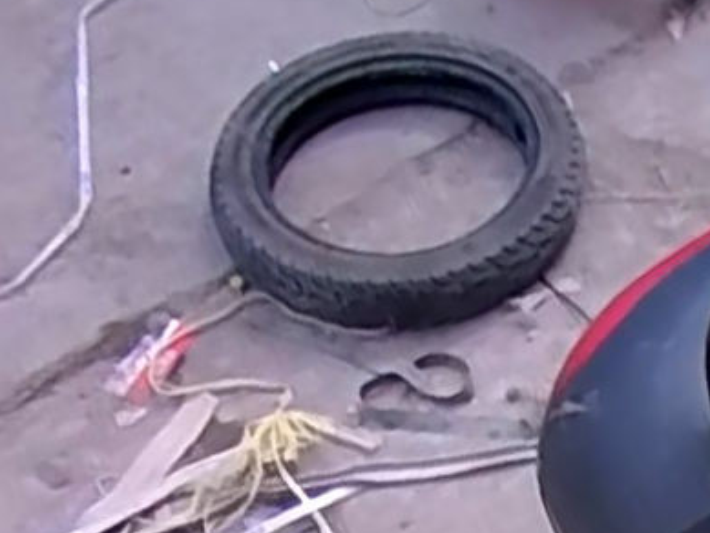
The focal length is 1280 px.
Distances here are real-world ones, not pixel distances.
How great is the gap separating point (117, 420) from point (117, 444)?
0.029 meters

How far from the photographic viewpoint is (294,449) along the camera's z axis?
3.385 ft

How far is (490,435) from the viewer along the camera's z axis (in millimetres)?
1023

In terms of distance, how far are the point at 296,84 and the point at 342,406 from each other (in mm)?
347

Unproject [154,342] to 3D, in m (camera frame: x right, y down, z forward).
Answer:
(-0.172, 0.066, 1.120)

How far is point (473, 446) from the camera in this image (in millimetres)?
1019

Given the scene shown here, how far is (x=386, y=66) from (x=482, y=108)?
0.101m

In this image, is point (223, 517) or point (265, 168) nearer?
point (223, 517)

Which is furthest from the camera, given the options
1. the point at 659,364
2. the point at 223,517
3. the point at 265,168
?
the point at 265,168

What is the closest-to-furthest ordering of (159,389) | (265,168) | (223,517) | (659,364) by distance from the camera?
1. (659,364)
2. (223,517)
3. (159,389)
4. (265,168)

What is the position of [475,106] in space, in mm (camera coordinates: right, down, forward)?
(116, -153, 1239)

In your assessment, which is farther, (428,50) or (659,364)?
(428,50)

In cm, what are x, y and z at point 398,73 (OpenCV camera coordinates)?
(4.3, -18.3, 124.3)

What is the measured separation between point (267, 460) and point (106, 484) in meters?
0.128

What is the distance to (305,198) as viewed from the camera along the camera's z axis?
4.047 feet

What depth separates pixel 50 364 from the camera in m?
1.112

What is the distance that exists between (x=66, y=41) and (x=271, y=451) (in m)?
0.549

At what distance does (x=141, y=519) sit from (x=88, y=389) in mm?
149

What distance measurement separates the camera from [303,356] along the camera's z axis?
109.6cm

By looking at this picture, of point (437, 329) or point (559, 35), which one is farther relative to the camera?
point (559, 35)

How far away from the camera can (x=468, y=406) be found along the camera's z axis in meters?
1.042

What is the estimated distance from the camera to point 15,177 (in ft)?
3.929

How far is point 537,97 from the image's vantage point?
3.917 feet
